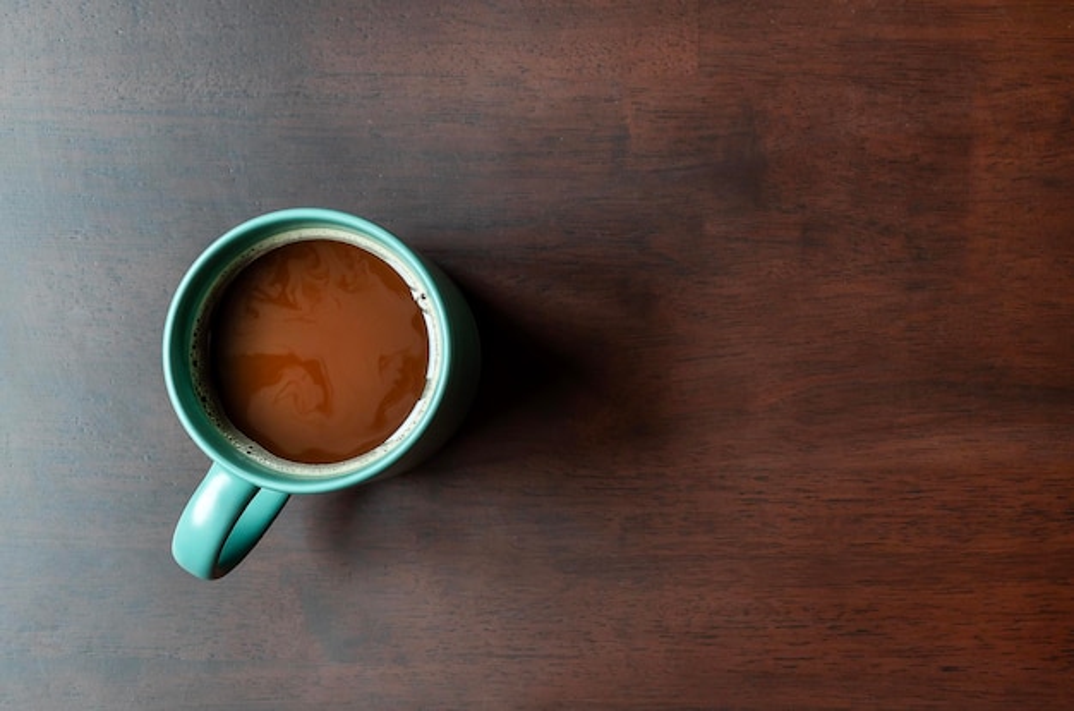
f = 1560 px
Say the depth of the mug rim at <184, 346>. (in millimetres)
471 mm

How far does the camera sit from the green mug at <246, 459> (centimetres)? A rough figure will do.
47 cm

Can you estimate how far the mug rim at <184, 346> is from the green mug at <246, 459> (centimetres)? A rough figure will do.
4 cm

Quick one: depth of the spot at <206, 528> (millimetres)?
468 mm

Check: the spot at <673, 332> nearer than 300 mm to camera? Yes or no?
no

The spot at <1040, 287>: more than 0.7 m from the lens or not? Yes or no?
no

